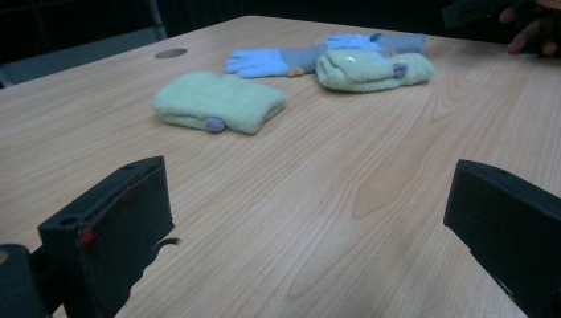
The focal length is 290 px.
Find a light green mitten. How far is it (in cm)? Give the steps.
Pixel: (209, 102)
Endpoints: (157, 92), (276, 112)
Size in the image = sqrt((276 - 157)**2 + (112 - 92)**2) = 121 px
True size ~ 11.0 cm
Depth = focal length * true size / size in the image = 290 * 11.0 / 121 = 26.4 cm
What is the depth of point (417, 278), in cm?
13.2
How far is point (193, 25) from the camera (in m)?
1.497
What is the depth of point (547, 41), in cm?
33.1
